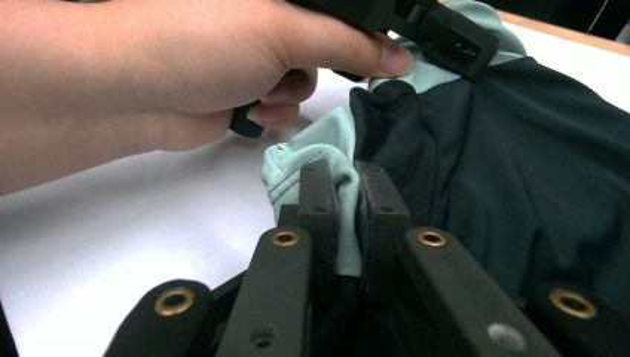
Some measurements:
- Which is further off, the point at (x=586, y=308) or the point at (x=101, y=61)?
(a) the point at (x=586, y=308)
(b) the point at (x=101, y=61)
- b
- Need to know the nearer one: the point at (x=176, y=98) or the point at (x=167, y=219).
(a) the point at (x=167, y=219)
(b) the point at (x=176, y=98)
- b
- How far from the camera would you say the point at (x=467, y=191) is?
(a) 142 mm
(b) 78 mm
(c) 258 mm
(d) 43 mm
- a
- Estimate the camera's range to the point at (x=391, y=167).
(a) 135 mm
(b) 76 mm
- a
